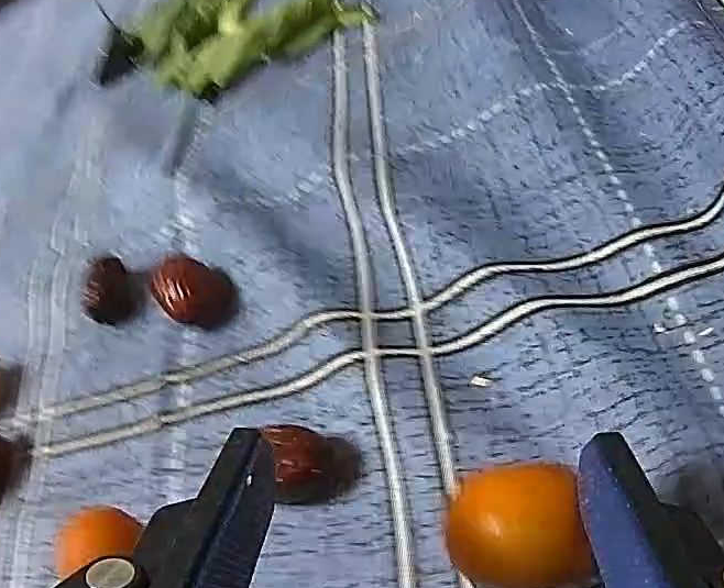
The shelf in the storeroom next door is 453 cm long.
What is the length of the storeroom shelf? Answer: 453 cm
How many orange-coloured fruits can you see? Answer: There are two orange-coloured fruits.
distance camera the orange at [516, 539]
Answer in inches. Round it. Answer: 5 inches
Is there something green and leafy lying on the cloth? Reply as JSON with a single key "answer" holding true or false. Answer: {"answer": true}
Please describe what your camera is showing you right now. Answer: A blue cloth with pale stripes is spread out below the gripper, whose two dark jaws show at the bottom. Several glossy reddish-brown, date-like items and some orange fruits lie on it. Something green and leafy is near the top.
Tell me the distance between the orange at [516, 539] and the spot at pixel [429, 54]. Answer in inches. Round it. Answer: 8 inches
